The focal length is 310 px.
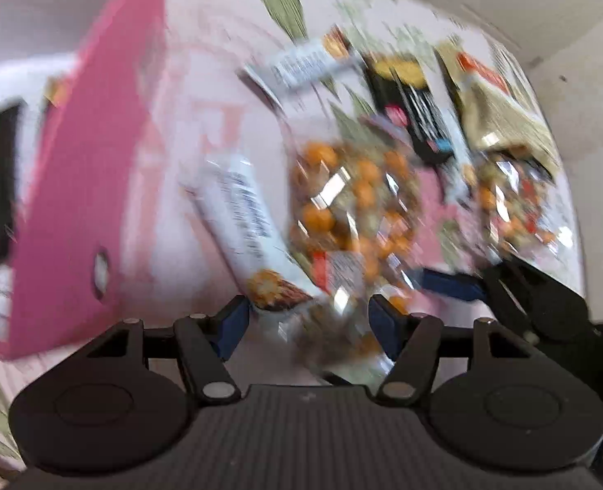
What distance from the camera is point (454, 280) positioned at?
18.1 cm

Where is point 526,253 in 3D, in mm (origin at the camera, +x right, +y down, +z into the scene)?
(233, 11, 257)

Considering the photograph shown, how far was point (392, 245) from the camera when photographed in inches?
7.23

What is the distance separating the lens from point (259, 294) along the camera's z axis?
15.0 cm

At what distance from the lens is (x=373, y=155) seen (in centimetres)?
18.3

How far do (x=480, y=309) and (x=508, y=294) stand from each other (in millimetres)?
81

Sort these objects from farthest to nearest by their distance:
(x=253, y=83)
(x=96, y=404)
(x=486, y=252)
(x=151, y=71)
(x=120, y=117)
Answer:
1. (x=486, y=252)
2. (x=253, y=83)
3. (x=151, y=71)
4. (x=120, y=117)
5. (x=96, y=404)

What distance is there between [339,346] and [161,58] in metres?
0.23

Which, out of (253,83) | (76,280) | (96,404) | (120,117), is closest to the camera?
(96,404)

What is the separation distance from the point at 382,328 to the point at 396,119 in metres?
0.17

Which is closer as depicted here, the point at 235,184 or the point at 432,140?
the point at 235,184

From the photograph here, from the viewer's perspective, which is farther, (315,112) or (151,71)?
(315,112)

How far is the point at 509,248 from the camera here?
0.781 feet

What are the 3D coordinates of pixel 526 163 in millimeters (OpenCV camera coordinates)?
(239, -84, 255)

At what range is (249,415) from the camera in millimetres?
54

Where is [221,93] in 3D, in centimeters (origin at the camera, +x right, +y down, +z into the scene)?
(-5.7, -10.7, 19.4)

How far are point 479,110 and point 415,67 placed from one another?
0.08m

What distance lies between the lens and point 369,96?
0.23 m

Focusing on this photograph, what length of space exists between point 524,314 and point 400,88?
19.9cm

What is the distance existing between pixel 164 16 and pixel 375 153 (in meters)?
0.17

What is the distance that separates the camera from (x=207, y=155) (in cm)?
18.3

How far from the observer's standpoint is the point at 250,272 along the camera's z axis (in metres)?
0.15

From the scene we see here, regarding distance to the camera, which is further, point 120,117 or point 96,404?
point 120,117
